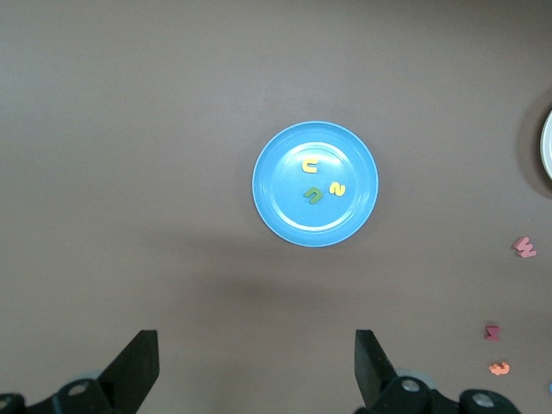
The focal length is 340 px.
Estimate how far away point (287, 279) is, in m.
0.57
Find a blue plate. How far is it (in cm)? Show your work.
Location: (280, 211)
Endpoints: (252, 184), (379, 184)
Size in the image = 379 - 252 = 127 px
True size ~ 19.9 cm
Depth = focal length * true size / size in the image = 340 * 19.9 / 127 = 53.3 cm
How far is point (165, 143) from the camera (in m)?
0.54
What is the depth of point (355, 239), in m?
0.56
